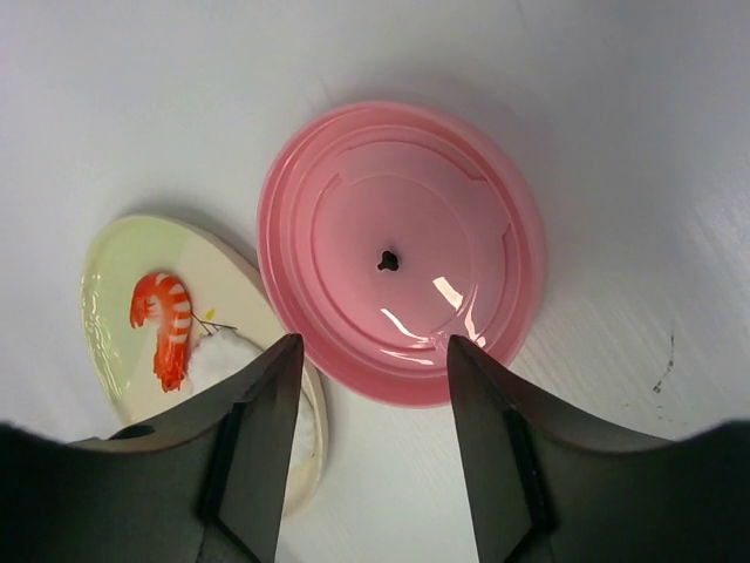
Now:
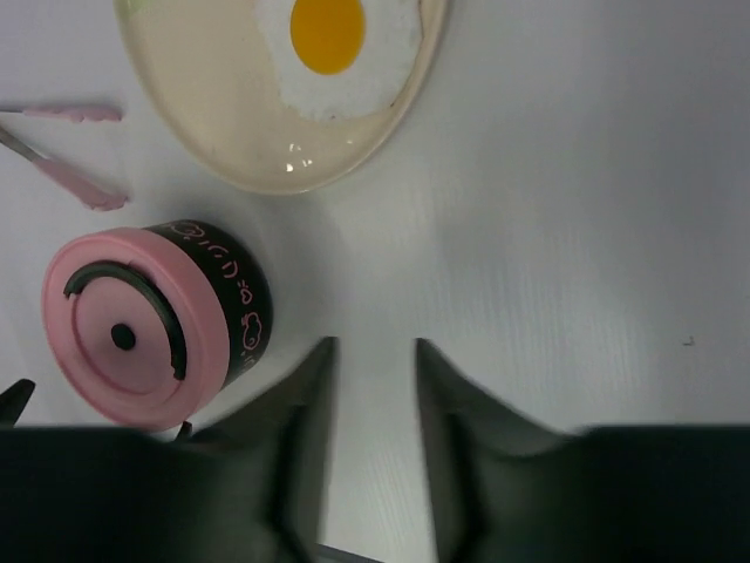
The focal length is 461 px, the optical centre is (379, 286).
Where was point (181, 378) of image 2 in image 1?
out of view
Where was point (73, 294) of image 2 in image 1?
out of view
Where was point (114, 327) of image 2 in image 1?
out of view
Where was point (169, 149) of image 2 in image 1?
hidden
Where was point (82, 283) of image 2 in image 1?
out of view
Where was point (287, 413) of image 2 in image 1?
on the gripper
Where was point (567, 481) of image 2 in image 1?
on the gripper
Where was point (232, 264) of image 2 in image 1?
out of view
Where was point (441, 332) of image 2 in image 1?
out of view
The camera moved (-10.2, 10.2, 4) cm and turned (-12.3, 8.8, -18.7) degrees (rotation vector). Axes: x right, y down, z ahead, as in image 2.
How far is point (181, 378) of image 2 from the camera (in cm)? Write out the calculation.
In image 1: out of view, so can't triangulate
Depth by eye: about 25.6 cm
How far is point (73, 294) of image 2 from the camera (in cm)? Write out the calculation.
In image 1: out of view, so can't triangulate
Depth by eye: about 27.3 cm
